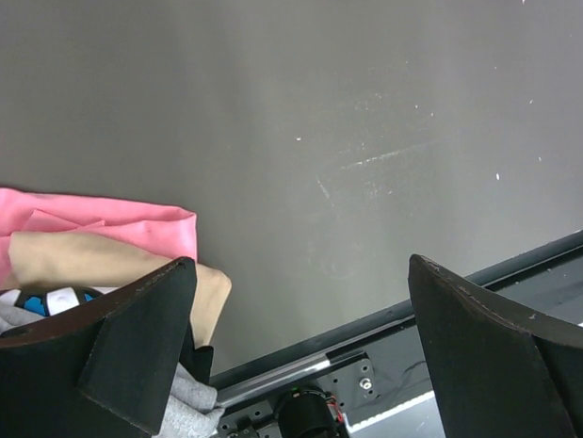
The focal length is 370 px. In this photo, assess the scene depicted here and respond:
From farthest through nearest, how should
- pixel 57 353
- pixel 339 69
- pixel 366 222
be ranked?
pixel 366 222
pixel 339 69
pixel 57 353

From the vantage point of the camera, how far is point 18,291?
0.272 m

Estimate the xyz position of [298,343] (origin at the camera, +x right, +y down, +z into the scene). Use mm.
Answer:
(8, 147, 434)

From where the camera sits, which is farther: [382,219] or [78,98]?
[382,219]

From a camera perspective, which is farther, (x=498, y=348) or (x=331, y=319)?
(x=331, y=319)

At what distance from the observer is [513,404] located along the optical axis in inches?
2.90

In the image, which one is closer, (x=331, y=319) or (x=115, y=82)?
(x=115, y=82)

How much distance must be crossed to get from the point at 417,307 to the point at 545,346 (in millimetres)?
73

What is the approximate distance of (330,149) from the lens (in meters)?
0.370

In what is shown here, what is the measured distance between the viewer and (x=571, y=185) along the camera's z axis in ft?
1.527

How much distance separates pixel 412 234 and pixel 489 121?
0.497 ft

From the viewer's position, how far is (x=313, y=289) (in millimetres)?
413

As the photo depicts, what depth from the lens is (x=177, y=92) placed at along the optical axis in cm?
32.0

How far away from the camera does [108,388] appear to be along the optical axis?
0.085 meters

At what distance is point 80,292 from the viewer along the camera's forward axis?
27.9 cm

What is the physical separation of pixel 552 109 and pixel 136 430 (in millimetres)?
511

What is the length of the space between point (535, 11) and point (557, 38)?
0.043m

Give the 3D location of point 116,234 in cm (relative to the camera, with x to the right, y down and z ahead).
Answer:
(-15.3, 1.3, 32.2)

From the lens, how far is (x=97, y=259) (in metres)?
0.293

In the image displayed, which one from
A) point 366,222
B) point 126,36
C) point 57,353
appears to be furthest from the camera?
point 366,222

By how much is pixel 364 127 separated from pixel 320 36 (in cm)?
9.6

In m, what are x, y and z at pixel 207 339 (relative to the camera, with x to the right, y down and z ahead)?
(-0.081, 0.116, 0.355)

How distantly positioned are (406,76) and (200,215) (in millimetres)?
248
